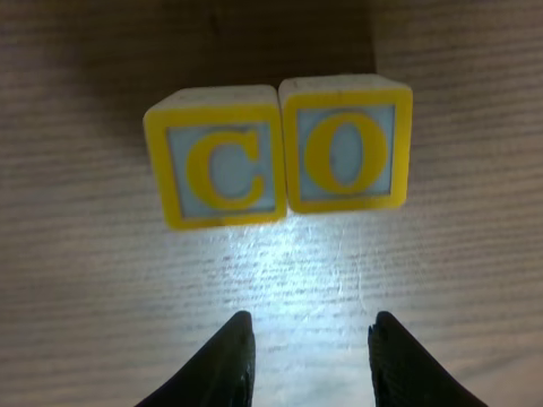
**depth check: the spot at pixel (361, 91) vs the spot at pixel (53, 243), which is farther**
the spot at pixel (53, 243)

